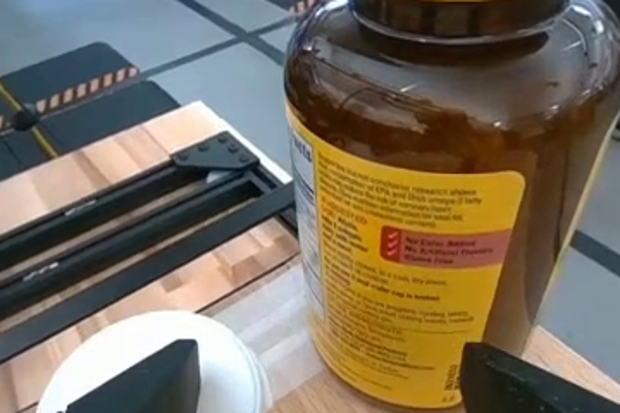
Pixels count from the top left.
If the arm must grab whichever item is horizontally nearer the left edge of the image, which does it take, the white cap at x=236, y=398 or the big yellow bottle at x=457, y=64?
the white cap

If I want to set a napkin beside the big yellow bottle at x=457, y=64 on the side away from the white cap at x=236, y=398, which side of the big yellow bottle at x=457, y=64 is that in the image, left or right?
right

